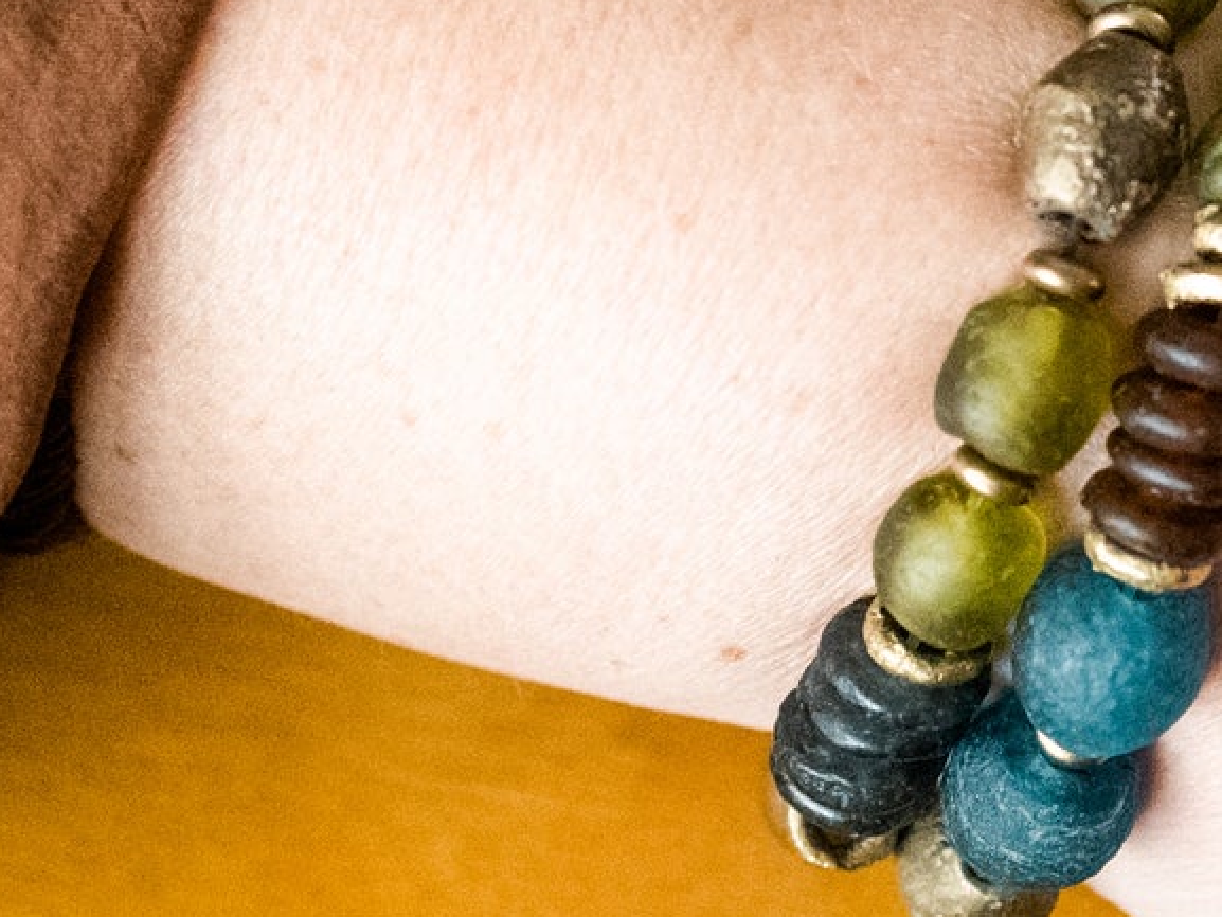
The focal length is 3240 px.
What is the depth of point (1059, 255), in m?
0.202
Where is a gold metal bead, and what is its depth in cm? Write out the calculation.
Pixel: (1104, 136)
Opposite edges: (1064, 234), (1144, 39)
Size in the image = sqrt((1144 - 1064)**2 + (234 - 39)**2) = 211 px
Real size ~ 1.3 cm
Distance = focal length * real size / size in the image = 3240 * 1.3 / 211 = 20.0 cm
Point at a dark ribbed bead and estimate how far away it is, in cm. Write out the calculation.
Pixel: (879, 695)
Opposite edges: (810, 668), (964, 727)
Size in the image = sqrt((964 - 810)**2 + (727 - 668)**2) = 165 px
Real size ~ 1.1 cm
Distance = focal length * real size / size in the image = 3240 * 1.1 / 165 = 21.6 cm
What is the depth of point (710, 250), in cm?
19.9
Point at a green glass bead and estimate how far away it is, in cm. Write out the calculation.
Pixel: (1028, 378)
Opposite edges: (968, 445), (1095, 303)
Size in the image = sqrt((1095 - 968)**2 + (445 - 303)**2) = 191 px
Real size ~ 1.1 cm
Distance = focal length * real size / size in the image = 3240 * 1.1 / 191 = 18.7 cm
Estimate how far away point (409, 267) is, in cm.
19.8
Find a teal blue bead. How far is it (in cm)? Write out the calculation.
Pixel: (1034, 805)
Opposite edges: (947, 776), (1125, 837)
Size in the image = sqrt((1125 - 947)**2 + (837 - 776)**2) = 188 px
Real size ~ 1.2 cm
Distance = focal length * real size / size in the image = 3240 * 1.2 / 188 = 20.7 cm
